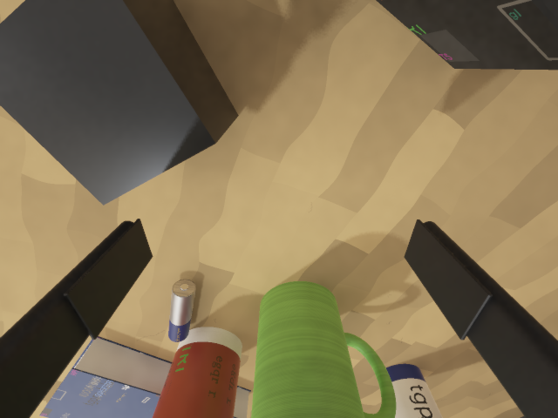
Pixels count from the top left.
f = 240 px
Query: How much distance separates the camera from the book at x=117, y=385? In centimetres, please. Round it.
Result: 23 cm
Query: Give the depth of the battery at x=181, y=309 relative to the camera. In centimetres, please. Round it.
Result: 19 cm
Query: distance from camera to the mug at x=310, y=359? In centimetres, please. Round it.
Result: 15 cm
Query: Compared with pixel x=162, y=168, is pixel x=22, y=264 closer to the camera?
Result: no
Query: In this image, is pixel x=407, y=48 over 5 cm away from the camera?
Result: yes
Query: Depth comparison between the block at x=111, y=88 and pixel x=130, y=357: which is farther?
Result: pixel x=130, y=357
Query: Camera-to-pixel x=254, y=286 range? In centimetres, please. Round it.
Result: 21 cm
